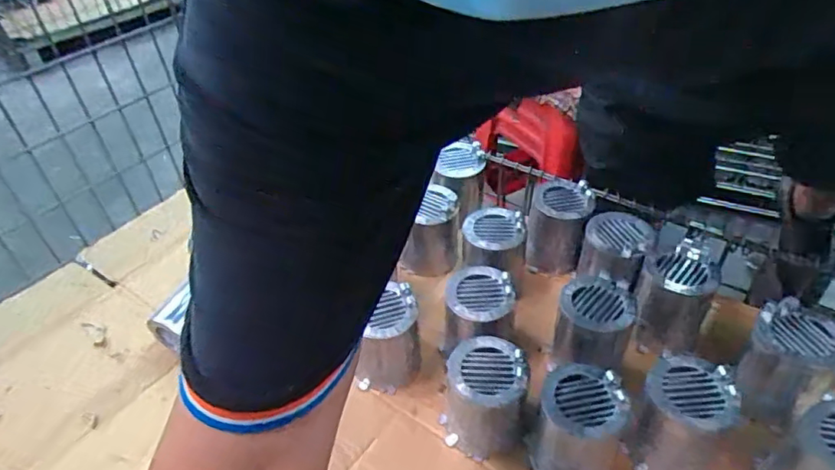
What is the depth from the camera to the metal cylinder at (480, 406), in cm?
62.3
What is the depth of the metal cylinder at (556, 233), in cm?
82.6
